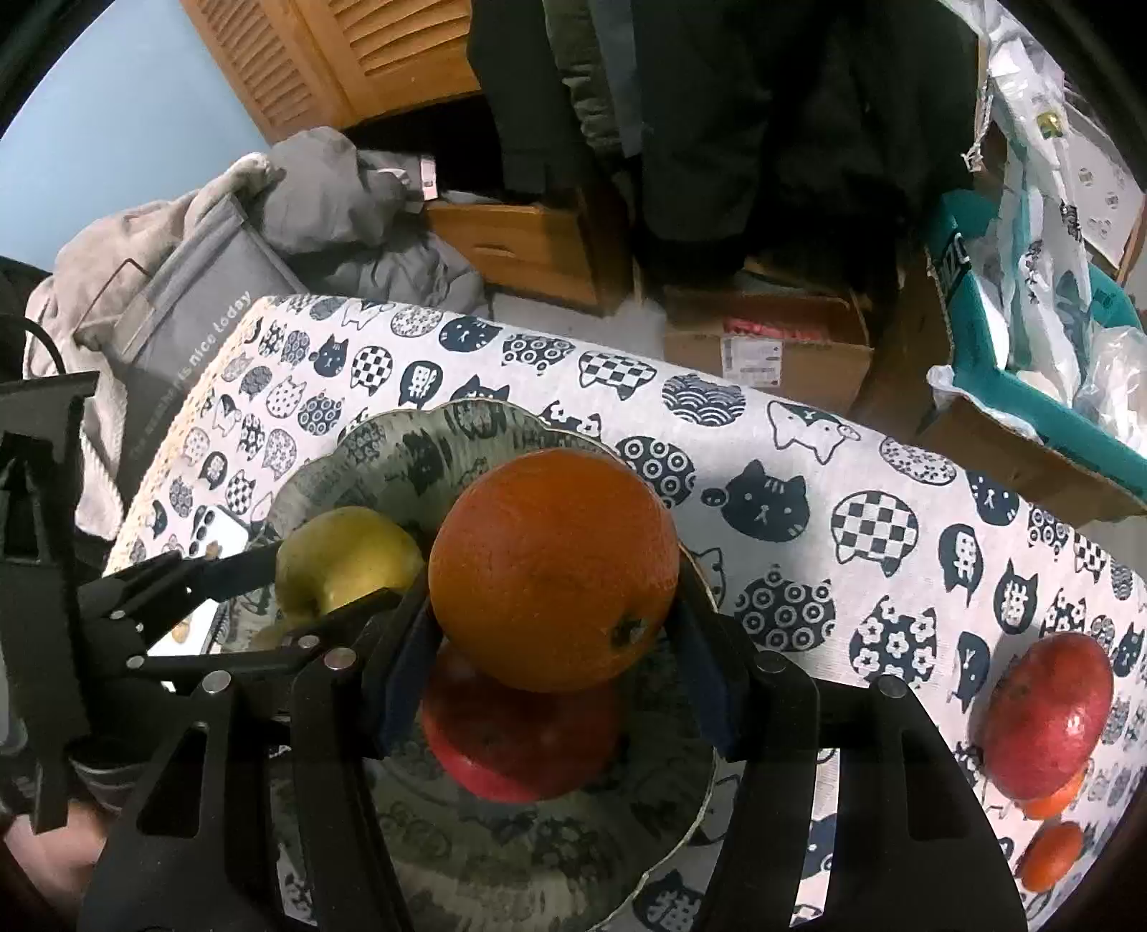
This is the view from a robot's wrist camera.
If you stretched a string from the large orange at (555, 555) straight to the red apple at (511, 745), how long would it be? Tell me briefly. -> approx 7.8 cm
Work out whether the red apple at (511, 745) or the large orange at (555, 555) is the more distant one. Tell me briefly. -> The red apple is the farther one.
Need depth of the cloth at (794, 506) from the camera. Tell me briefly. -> Looks like 17.0 cm.
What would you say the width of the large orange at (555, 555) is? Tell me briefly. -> About 5.5 cm across.
